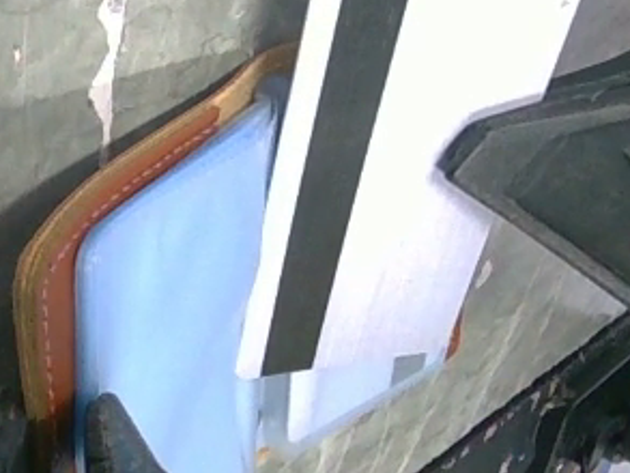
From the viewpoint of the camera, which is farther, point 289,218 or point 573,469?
point 573,469

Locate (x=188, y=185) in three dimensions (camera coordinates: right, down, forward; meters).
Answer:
(-0.021, -0.008, 0.153)

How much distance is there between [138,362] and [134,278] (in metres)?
0.016

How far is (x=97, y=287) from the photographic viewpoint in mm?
138

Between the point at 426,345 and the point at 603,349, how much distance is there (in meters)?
0.273

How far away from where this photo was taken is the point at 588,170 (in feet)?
0.662

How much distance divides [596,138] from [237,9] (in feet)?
0.248

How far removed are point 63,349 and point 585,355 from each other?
0.361 meters

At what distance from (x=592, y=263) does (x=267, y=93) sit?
0.080 meters

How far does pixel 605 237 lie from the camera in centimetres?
21.3

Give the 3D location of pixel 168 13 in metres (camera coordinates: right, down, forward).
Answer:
(-0.025, -0.037, 0.157)

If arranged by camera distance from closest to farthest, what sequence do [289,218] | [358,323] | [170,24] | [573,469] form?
[170,24], [289,218], [358,323], [573,469]

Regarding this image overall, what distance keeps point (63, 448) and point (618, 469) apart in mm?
444

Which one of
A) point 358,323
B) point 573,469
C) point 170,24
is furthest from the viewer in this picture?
point 573,469

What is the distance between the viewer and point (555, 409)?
1.415ft

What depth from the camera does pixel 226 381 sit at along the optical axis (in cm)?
18.6

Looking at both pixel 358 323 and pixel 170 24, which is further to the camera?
pixel 358 323

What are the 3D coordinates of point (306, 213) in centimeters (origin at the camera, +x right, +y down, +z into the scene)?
(-0.3, -0.4, 18.1)

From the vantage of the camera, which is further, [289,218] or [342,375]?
[342,375]

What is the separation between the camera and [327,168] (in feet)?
0.587

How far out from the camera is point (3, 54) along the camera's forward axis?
0.429 feet

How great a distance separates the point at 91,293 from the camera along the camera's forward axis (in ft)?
0.448

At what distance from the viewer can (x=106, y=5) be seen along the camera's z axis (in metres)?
0.145
